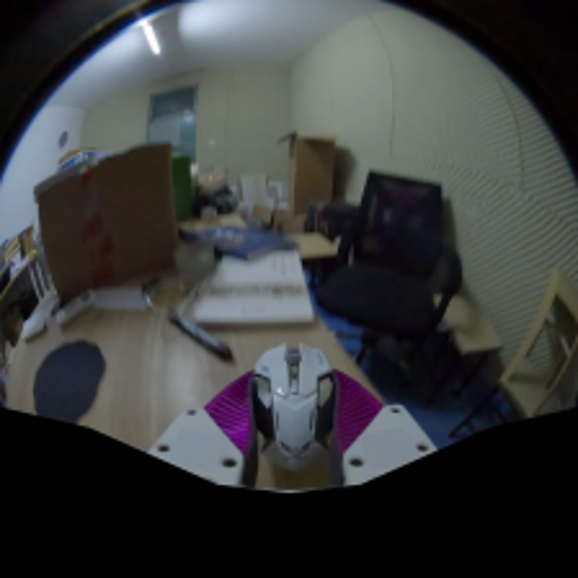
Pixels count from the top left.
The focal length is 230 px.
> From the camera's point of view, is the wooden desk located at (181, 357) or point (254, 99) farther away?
point (254, 99)
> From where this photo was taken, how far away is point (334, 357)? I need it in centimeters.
It's about 27.5 cm away.
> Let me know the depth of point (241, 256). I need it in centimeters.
Close to 49.2 cm.
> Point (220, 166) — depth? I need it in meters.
3.162 m.
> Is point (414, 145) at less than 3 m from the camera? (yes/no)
yes
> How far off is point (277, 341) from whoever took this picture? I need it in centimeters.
Maybe 29.9 cm.
